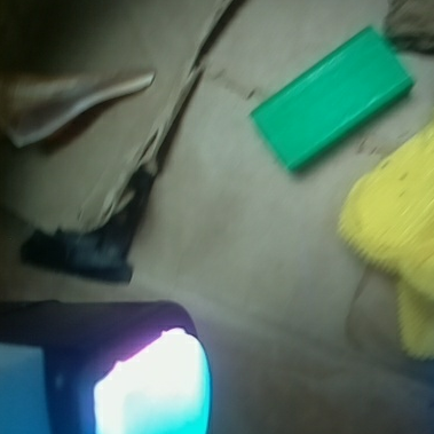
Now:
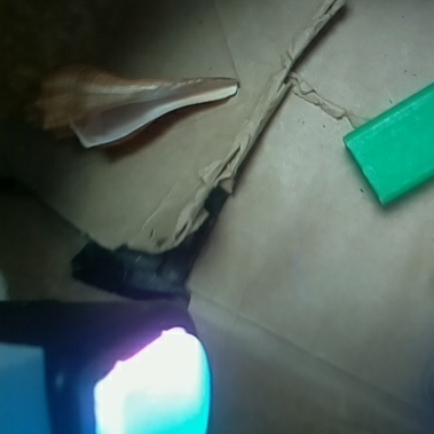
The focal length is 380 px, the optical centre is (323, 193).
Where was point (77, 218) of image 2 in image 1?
[22, 209]
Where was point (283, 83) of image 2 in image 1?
[193, 68]
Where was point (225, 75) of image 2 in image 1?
[141, 65]
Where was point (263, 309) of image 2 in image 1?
[198, 275]
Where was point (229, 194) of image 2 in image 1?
[155, 174]
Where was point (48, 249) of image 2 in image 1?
[2, 241]
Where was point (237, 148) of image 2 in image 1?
[155, 132]
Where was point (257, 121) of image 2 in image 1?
[172, 106]
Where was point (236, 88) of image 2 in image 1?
[152, 77]
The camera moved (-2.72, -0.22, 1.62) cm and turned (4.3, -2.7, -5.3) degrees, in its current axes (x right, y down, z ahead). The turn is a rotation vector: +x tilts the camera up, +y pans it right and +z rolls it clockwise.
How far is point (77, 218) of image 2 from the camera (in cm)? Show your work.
In image 1: (22, 209)
Lens distortion: too large to triangulate
Estimated depth: about 15.8 cm
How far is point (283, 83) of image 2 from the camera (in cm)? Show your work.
In image 1: (193, 68)
Lens distortion: small
With the camera's turn undone = (193, 68) rotated by (-4.3, 2.7, 5.3) degrees = (226, 90)
Shift in x = 226 - 283 = -57 px
Pixels from centre = 226 - 323 = -97 px
Depth = (focal length * move right - pixels from centre * move ahead) / shift = (380 * (-2.72) - (-97) * 1.62) / (-57) = (-1033.6 - (-157.14)) / (-57) = -876.46 / (-57) = 15.4 cm
